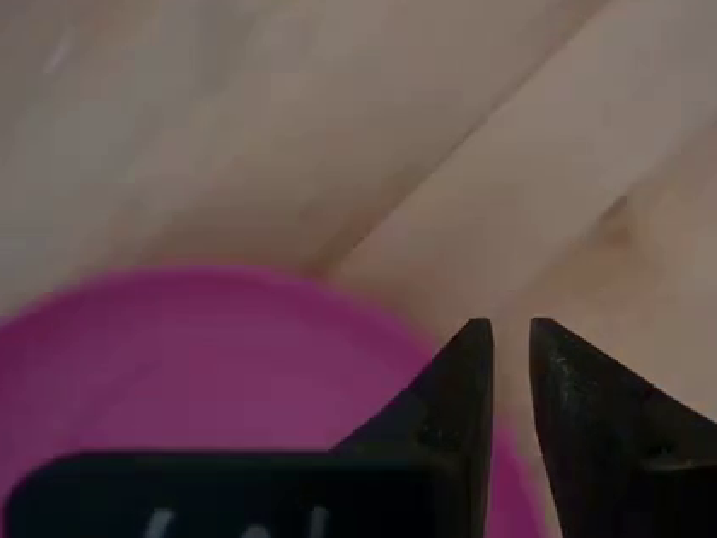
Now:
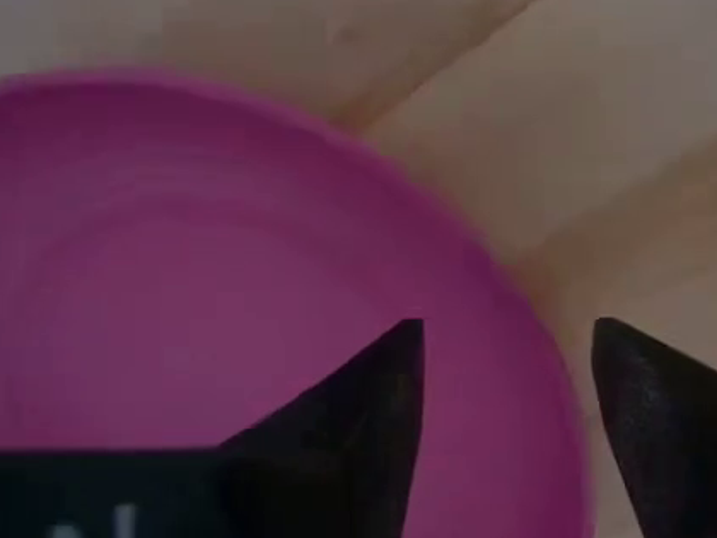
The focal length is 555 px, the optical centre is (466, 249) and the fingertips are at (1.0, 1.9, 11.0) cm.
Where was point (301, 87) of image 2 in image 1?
[281, 252]
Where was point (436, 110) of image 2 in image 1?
[383, 250]
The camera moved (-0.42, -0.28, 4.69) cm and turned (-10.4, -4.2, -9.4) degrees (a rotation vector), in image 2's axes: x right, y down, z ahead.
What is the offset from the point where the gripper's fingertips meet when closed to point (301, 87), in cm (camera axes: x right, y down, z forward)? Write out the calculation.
Match in image 1: (281, 252)
Lens distortion: small
Corrected for the turn = (281, 252) rotated by (10.4, 4.2, 9.4) degrees = (332, 124)
Parallax in y = 124 - 87 = 37 px
Pixels from centre = 124 - 249 = -125 px
Depth = (focal length * move down - pixels from centre * move ahead) / parallax = (555 * (-0.28) - (-125) * 4.69) / 37 = (-155.4 - (-586.25)) / 37 = 430.85 / 37 = 11.6 cm
Right of the camera = (x - centre x) * depth / focal length = (301 - 466) * 11.6 / 555 = -3.4 cm
Down from the camera = (y - centre y) * depth / focal length = (87 - 249) * 11.6 / 555 = -3.4 cm
From the fingertips = (right, down, depth) - fingertips = (-3.4, -3.4, 11.6) - (1.0, 1.9, 11.0) = (-4.4, -5.3, 0.6) cm
If I closed now, would that point be between the fingertips? no
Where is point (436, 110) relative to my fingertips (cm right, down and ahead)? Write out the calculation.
Match in image 1: (383, 250)
Lens distortion: small
Corrected for the turn = (383, 250) rotated by (10.4, 4.2, 9.4) degrees = (432, 139)
Parallax in y = 139 - 110 = 29 px
Pixels from centre = 139 - 249 = -110 px
Depth = (focal length * move down - pixels from centre * move ahead) / parallax = (555 * (-0.28) - (-110) * 4.69) / 29 = (-155.4 - (-515.9)) / 29 = 360.5 / 29 = 12.4 cm
Right of the camera = (x - centre x) * depth / focal length = (436 - 466) * 12.4 / 555 = -0.7 cm
Down from the camera = (y - centre y) * depth / focal length = (110 - 249) * 12.4 / 555 = -3.1 cm
From the fingertips = (right, down, depth) - fingertips = (-0.7, -3.1, 12.4) - (1.0, 1.9, 11.0) = (-1.7, -5.0, 1.4) cm
If I closed now, would that point be between the fingertips? no
